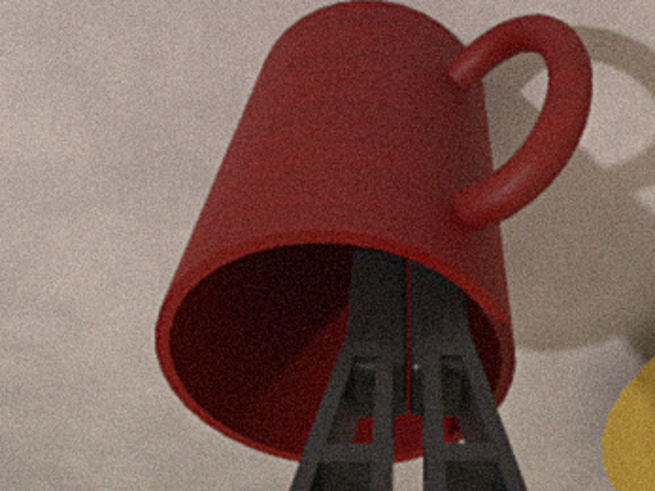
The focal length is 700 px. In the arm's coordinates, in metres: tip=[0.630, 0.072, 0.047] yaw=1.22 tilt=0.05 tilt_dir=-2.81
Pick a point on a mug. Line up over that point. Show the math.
Mug: at (369, 174)
Spot straight below the gripper: (415, 78)
Gap right in the image: about -0.008 m
Gap up in the image: about 0.025 m, ignoring height (the point only appears below the landing spot because of the viewpoint)
Image right, in the arm's axes = (cos(yaw), sin(yaw)) = (cos(1.22), sin(1.22)) = (0.344, 0.939)
Image up, in the arm's axes = (-sin(yaw), cos(yaw)) = (-0.939, 0.344)
Move = gap right * image right + gap up * image up = -0.008 * (0.344, 0.939) + 0.025 * (-0.939, 0.344) = (-0.026, 0.001) m
Target = tip + move = (0.630, 0.072) + (-0.026, 0.001) = (0.604, 0.073) m
Distance to move = sqrt((-0.026)^2 + 0.001^2) = 0.026 m
Lined up already (within 0.02 m)? 0.026 >= 0.02, so no
